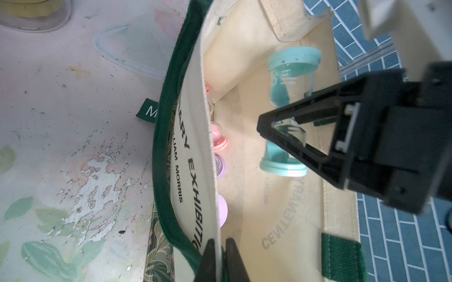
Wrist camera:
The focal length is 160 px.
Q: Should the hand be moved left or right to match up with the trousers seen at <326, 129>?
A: I can't see the trousers here.
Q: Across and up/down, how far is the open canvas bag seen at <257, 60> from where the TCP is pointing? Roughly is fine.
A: Getting the TCP in line with the open canvas bag seen at <257, 60> takes 4 cm right and 9 cm up.
